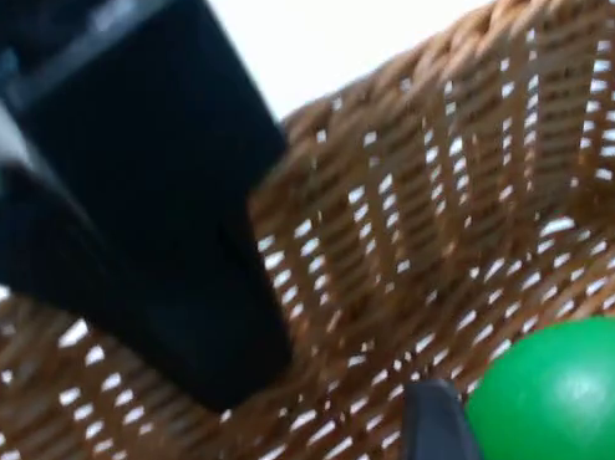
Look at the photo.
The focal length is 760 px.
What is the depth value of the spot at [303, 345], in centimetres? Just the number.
21.2
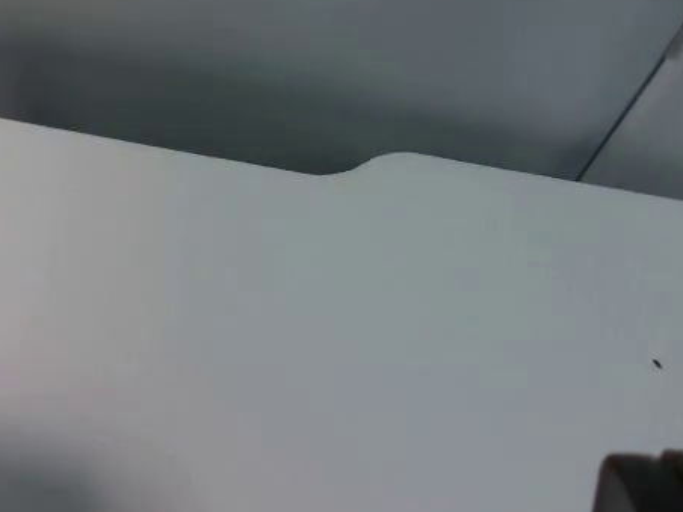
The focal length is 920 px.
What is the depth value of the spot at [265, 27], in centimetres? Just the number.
53.7
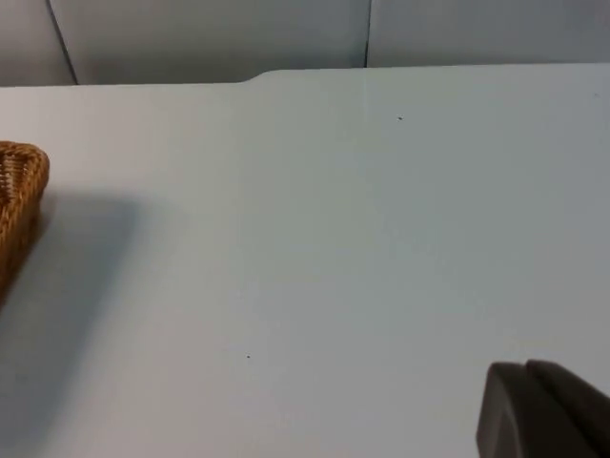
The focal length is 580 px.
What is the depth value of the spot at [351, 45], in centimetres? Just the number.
78.2
